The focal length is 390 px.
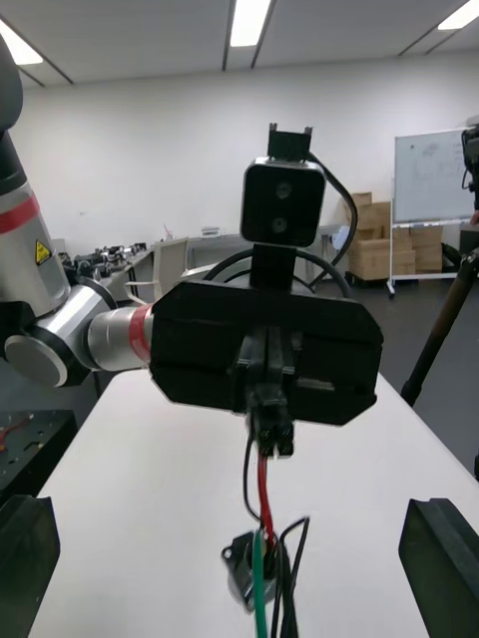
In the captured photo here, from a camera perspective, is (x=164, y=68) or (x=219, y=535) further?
(x=164, y=68)

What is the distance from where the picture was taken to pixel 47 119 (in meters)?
4.856

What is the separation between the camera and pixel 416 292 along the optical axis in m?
4.437

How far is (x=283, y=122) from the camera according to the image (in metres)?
4.807

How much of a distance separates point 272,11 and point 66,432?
4.027 metres

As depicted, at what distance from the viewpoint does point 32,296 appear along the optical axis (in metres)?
0.366

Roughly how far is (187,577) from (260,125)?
5143 millimetres

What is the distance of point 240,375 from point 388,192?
212.19 inches

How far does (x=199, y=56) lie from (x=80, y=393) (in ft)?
12.844

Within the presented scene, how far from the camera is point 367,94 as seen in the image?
4.716 m

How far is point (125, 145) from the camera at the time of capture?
489.8 cm

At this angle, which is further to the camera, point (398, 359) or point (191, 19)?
point (191, 19)

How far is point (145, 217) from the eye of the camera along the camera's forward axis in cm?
504.4

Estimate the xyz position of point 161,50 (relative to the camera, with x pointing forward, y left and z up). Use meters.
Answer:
(4.196, 0.786, 2.923)

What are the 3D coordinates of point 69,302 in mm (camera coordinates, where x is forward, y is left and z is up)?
(397, 167, 18)

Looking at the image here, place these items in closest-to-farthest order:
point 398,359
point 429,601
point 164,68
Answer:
point 429,601, point 398,359, point 164,68

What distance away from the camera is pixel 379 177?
487.5cm
